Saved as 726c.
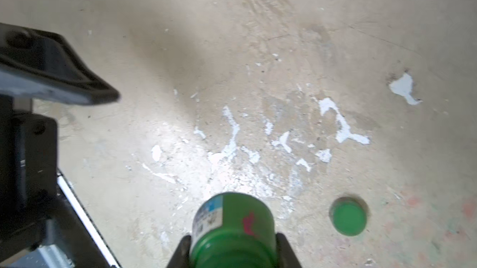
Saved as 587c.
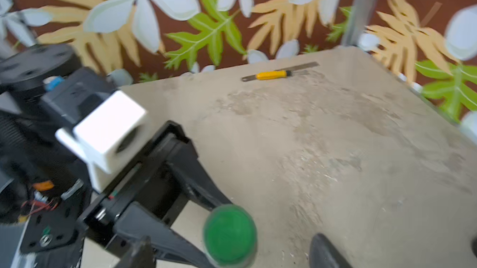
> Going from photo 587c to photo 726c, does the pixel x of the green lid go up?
Yes.
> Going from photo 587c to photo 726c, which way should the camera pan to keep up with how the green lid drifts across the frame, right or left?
Right.
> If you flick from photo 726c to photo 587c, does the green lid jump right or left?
Left.
